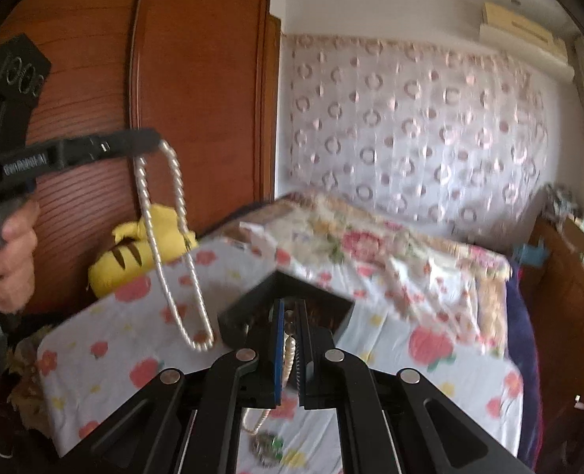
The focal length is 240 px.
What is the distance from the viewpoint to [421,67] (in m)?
1.32

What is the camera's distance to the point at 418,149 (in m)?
1.62

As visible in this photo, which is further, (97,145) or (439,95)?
(439,95)

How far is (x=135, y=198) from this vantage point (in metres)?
0.78

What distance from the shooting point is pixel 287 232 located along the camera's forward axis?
1087 millimetres

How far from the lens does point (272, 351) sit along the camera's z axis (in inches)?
3.33

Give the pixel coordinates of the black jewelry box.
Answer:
(235,321)

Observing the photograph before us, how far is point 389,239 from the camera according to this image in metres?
1.14

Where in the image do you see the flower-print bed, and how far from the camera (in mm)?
(468, 348), 276 mm

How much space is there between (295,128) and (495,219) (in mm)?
1912

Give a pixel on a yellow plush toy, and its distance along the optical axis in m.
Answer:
(133, 258), 0.605 m

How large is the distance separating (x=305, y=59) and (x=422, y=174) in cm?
141.9

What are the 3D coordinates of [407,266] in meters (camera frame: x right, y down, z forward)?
(0.478, 0.117, 0.920)

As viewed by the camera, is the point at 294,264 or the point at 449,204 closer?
the point at 294,264

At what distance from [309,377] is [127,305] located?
15.46 inches

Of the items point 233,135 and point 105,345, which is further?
point 233,135

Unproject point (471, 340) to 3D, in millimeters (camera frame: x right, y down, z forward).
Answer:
(538, 300, 527)

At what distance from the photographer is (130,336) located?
28.0 cm

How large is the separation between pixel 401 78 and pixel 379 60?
0.23 m

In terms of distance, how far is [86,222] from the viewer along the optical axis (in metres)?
0.62
